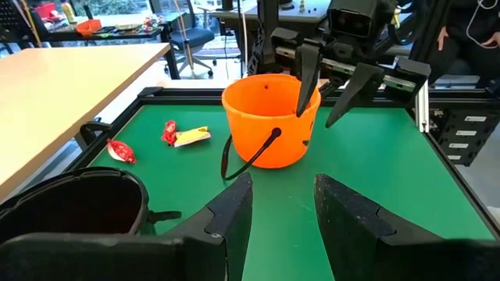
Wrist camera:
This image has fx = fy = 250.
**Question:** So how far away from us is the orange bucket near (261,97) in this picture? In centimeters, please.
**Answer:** About 54.9 centimeters

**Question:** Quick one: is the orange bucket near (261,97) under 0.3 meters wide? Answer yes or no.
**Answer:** Yes

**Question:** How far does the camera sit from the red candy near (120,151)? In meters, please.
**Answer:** About 0.537 meters

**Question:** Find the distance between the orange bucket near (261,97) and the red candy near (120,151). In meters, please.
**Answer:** About 0.323 meters

